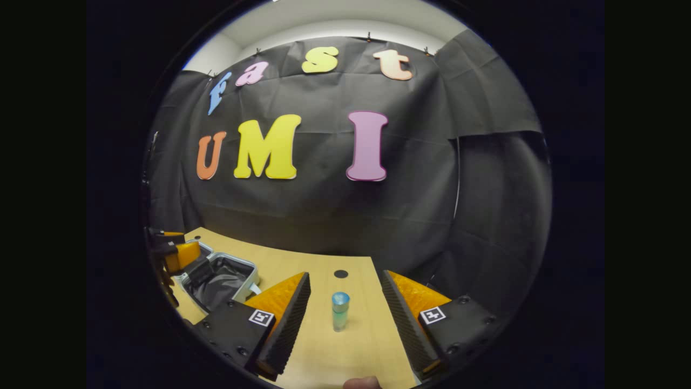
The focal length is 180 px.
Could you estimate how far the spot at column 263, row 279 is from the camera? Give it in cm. 57.1
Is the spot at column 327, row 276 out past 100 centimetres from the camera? No
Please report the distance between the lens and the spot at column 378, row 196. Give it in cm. 73.6
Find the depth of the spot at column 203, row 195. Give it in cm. 79.1
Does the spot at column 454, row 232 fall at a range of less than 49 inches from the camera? Yes
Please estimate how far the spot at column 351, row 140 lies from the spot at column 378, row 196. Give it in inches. 11.4
